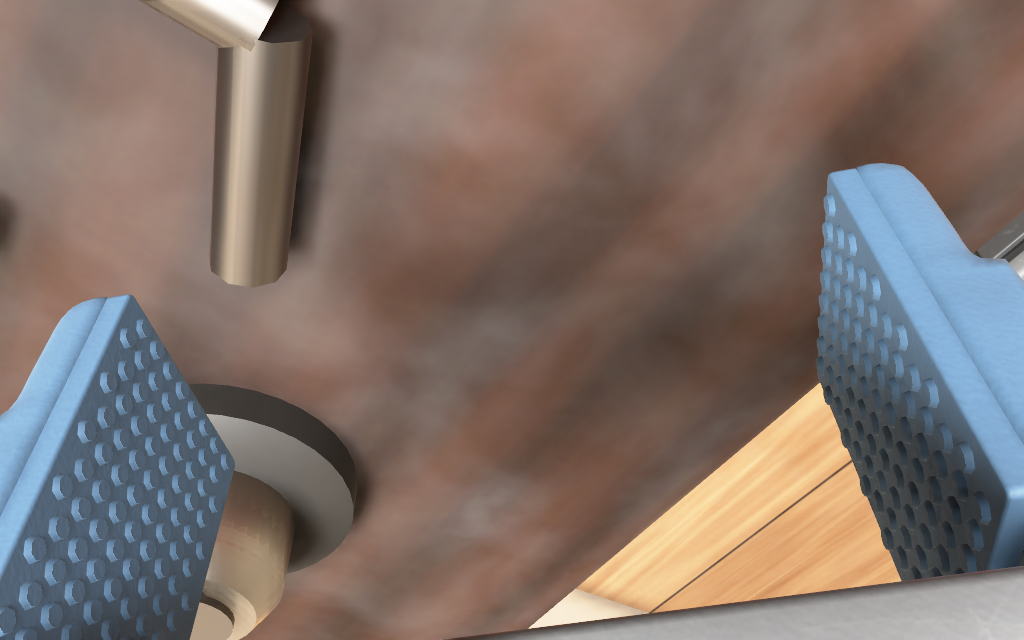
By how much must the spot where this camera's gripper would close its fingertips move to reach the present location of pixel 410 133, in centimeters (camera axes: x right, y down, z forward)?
(-1.8, -3.9, 4.6)

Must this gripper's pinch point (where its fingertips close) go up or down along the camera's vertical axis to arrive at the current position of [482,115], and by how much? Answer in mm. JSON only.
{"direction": "up", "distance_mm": 43}

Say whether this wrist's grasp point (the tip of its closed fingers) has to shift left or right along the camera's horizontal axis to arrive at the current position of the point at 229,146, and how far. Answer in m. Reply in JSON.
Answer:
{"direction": "left", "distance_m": 0.049}

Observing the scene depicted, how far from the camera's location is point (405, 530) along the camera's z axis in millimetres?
265

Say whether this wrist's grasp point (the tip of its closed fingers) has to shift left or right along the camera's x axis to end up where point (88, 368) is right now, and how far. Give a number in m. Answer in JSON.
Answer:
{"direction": "left", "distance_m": 0.051}

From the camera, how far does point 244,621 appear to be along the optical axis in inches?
8.56

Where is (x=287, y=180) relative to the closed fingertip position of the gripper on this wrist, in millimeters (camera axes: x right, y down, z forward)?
(-40, -29, 38)

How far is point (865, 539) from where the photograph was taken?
4.884 feet

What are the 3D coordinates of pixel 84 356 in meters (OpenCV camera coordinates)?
(-0.055, 0.005, 0.114)

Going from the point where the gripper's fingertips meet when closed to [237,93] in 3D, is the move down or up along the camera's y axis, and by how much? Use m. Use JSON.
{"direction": "up", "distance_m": 0.041}

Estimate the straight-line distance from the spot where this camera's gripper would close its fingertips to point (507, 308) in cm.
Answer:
7.7

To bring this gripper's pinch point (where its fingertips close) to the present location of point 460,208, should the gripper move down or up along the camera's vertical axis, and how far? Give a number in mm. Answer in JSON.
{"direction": "up", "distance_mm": 26}

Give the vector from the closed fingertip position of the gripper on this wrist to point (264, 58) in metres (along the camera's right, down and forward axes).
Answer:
(-0.039, -0.046, 0.018)

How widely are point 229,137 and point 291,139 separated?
0.011m

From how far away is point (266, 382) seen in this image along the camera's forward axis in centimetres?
22.2

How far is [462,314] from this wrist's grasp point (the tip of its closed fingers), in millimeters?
79

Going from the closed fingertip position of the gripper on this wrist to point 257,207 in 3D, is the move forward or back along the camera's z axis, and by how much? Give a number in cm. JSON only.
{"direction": "forward", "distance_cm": 3.8}

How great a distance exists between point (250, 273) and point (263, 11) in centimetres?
5.5

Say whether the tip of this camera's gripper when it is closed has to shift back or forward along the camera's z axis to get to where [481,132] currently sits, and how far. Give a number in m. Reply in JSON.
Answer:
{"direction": "forward", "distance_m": 0.046}
